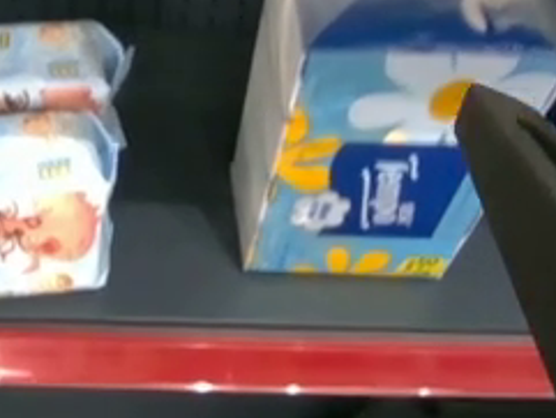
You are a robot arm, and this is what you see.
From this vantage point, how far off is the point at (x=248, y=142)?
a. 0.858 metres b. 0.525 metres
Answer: b
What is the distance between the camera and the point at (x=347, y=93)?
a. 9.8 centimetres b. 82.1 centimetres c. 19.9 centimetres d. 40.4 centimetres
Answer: d
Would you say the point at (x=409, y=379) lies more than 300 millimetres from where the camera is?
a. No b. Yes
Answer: b
